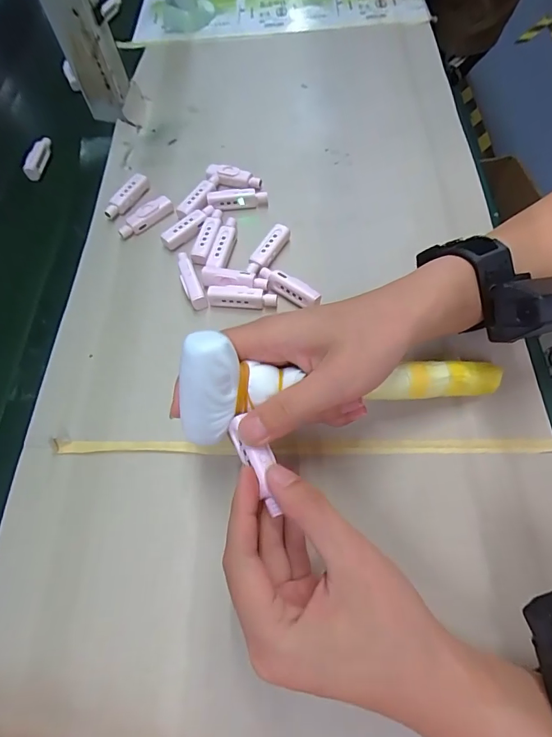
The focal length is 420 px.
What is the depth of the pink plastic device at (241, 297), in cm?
34.9
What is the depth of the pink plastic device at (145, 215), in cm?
40.0
